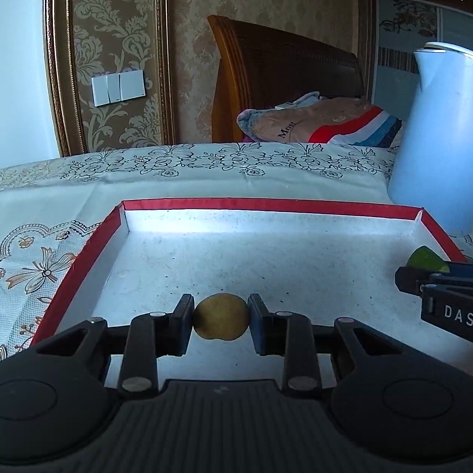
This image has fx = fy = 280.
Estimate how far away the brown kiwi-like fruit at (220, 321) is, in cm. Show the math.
Actual size ≈ 2.2 cm
Edge pixels: (220, 293), (220, 339)
Size in the image = 339 - 293 = 46 px
Depth = focal length × actual size / size in the image = 280 × 2.2 / 46 = 13.4 cm
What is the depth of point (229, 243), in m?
0.257
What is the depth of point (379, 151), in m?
0.515
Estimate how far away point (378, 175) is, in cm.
40.5
